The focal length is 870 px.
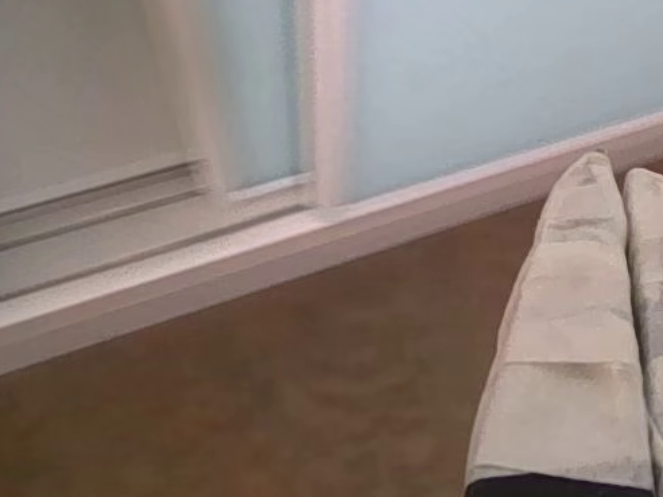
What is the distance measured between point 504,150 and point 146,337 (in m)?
0.340

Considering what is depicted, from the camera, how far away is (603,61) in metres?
0.660

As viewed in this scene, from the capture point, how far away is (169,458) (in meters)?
0.738

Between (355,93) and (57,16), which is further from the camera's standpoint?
(57,16)

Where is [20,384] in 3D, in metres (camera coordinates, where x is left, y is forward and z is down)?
(0.239, 0.762, 0.108)

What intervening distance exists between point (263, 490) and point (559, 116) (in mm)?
393

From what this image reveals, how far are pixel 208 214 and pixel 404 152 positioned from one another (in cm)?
17.1

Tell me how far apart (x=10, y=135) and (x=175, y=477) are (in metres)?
0.301

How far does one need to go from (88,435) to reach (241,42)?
14.03 inches

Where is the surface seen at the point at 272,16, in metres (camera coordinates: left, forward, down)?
(0.033, 0.549, -0.142)

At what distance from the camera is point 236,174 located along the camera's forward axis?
2.332 feet

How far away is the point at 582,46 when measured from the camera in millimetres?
630

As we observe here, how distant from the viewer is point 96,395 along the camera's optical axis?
2.489 feet

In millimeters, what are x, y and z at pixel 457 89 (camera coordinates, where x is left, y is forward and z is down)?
(-91, 626, -116)

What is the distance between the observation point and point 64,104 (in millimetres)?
770

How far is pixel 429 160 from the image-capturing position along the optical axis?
712 millimetres

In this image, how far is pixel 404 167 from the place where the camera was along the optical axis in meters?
0.707

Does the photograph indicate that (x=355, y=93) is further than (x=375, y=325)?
No

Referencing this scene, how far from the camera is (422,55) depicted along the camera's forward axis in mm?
573

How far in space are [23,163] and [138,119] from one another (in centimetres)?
9.2
